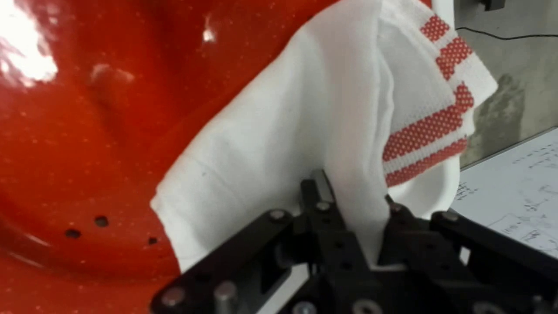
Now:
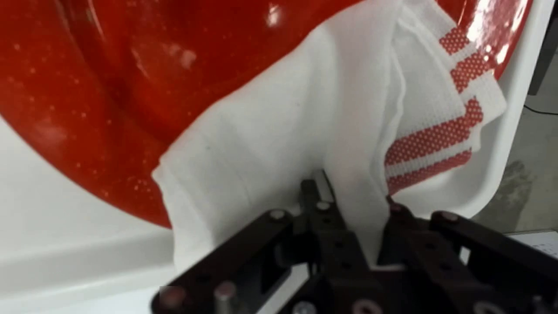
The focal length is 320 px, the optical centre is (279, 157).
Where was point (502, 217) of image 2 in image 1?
[504, 132]
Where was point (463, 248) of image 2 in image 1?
on the gripper
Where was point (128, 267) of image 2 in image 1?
out of view
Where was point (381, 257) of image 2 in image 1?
on the gripper
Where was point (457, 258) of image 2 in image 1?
on the gripper
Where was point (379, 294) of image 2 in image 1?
on the gripper
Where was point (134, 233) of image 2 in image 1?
out of view
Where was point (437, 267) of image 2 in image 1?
on the gripper
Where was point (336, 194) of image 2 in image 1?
on the gripper
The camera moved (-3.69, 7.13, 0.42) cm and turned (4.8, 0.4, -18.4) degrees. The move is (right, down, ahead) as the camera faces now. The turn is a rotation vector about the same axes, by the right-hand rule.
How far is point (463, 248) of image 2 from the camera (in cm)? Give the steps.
Same point in image 1: it moves with the camera, so can't triangulate
Depth by eye ≈ 11.5 cm
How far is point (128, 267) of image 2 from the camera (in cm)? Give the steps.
Same point in image 1: out of view, so can't triangulate
Depth by eye ≈ 17.6 cm
